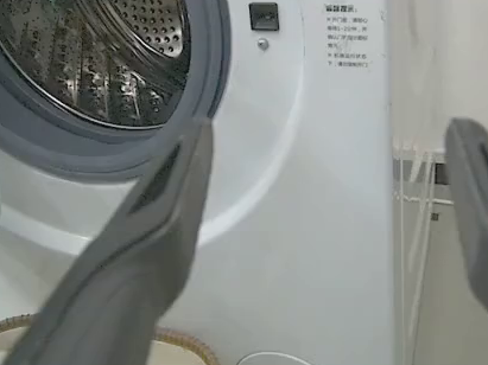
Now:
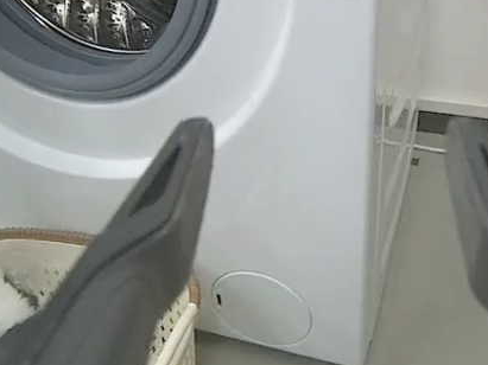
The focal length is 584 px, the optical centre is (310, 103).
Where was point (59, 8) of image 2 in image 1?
[69, 84]
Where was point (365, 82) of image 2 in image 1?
[381, 153]
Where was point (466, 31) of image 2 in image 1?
[476, 81]
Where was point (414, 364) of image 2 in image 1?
out of view
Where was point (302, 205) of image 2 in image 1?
[323, 280]
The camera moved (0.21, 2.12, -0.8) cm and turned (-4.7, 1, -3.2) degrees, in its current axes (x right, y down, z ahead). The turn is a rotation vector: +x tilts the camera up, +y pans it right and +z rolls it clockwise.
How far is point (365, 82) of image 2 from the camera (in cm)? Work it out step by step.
Match in image 1: (381, 153)
Lens distortion: small
With the camera's turn undone = (381, 153) rotated by (4.7, -1, 3.2) degrees = (369, 109)
Parallax in y = 109 - 82 = 27 px
Pixels from centre = 109 - 103 = 6 px
Depth = (focal length * move down - pixels from centre * move ahead) / parallax = (584 * 2.12 - 6 * (-0.8)) / 27 = (1238.08 - (-4.8)) / 27 = 1242.88 / 27 = 46.0 cm
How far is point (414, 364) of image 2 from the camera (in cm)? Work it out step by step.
Match in image 1: out of view, so can't triangulate
Estimated depth ~ 66.6 cm
